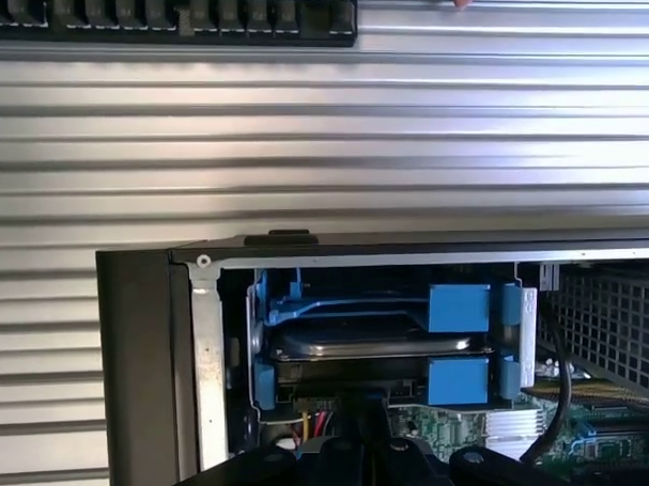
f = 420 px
Let me know the depth of the spot at pixel (41, 187).
=> 32.0 centimetres
What's the depth to the slatted metal table @ (413, 130)?
=> 33.7 centimetres
Distance of the spot at pixel (446, 75) from the lens?
=> 33.6 centimetres
Is the disk @ (372, 335) nearer than 30 centimetres to the camera or not? True or false?
=> true
The spot at pixel (164, 264) is how far from the camera?
=> 15.6 centimetres
Along the viewing direction, how far away is the spot at pixel (515, 40)?
=> 33.9 centimetres
How far does the spot at pixel (634, 14) lie from the point of view of this shot?
=> 34.4 centimetres
Give me the depth of the spot at pixel (295, 65).
=> 32.7 centimetres
